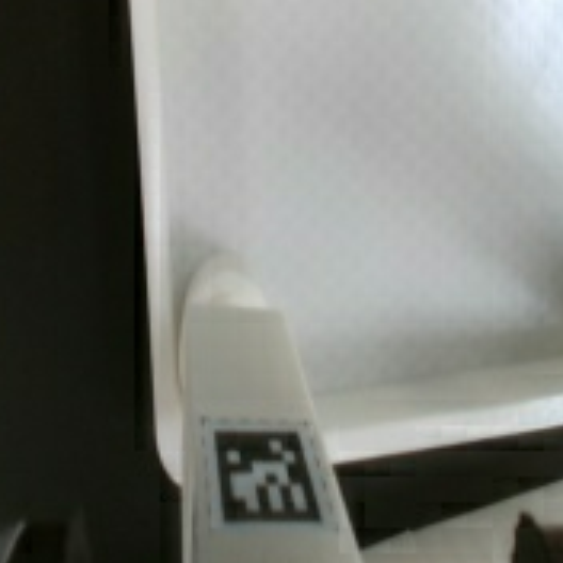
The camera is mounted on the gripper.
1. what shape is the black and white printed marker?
roughly square
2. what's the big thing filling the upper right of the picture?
it looks like the inside of a white tray or bin.
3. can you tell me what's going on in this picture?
a pale arm-like piece with a printed code on it reaches over the corner of an empty-looking white container, with dark areas around it.
4. Depth to the surface at [452, 11], please. (in cm) Just the number.
19.9
5. The surface at [343, 535] further away than the surface at [411, 151]? Write 1 for yes and 0 for no.
0
6. Distance of the tagged leg located at [263, 452] from the lens, in cm? Just the number.
11.2
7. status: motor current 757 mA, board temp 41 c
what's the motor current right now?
the motor current is 757 mA.
